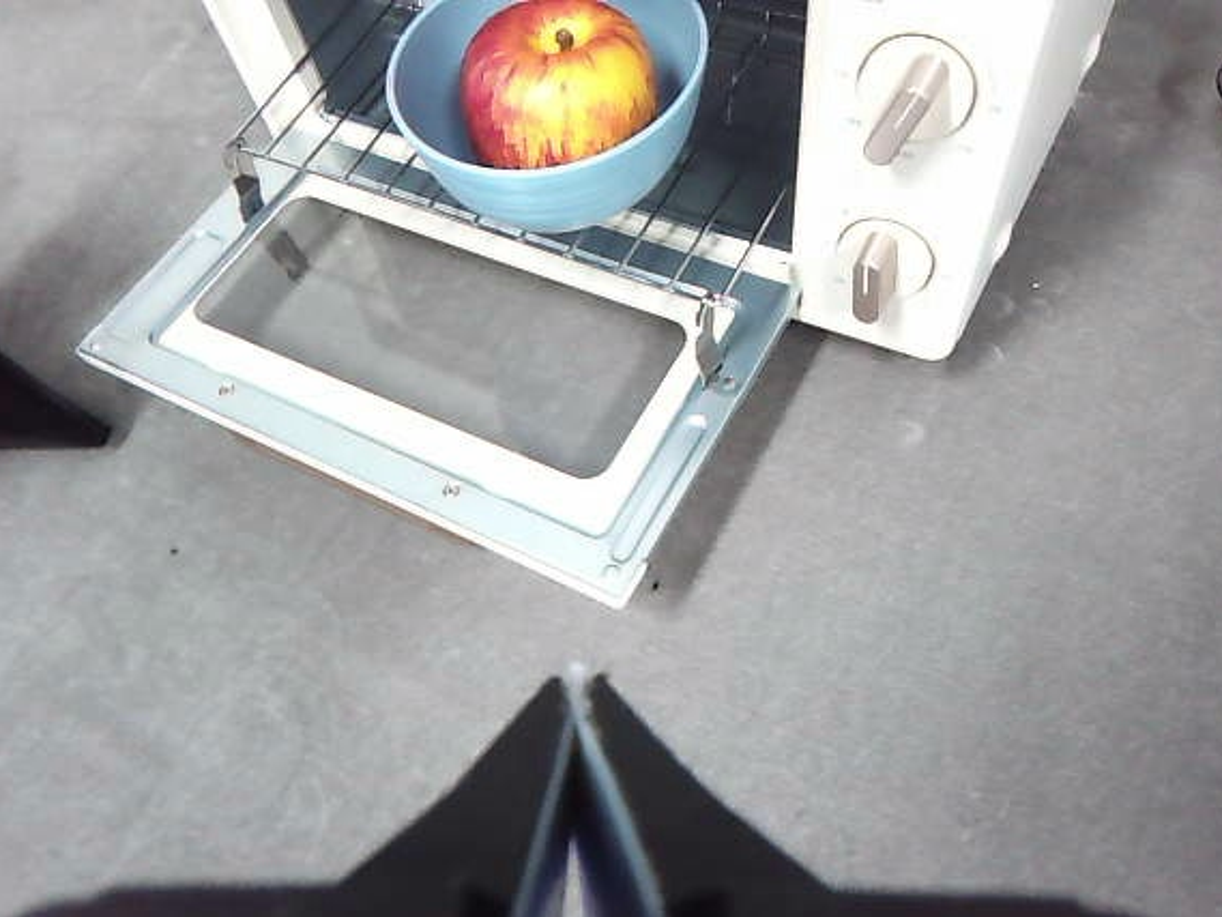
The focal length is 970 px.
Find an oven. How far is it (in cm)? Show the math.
Location: (522, 387)
Edge pixels: (119, 303), (973, 303)
Size in the image = 973 - 119 = 854 px
Physical size ≈ 37.7 cm
Distance from the camera = focal length · physical size / size in the image = 970 · 37.7 / 854 = 42.8 cm
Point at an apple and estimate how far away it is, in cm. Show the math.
Location: (559, 84)
Edge pixels: (463, 100), (651, 58)
Size in the image = √((651 - 463)² + (100 - 58)²) = 193 px
Physical size ≈ 6.9 cm
Distance from the camera = focal length · physical size / size in the image = 970 · 6.9 / 193 = 34.7 cm
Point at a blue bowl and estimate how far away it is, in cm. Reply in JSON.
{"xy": [559, 198], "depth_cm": 34.1}
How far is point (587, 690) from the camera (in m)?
0.124
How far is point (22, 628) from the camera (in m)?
0.432
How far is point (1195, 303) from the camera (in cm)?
43.1
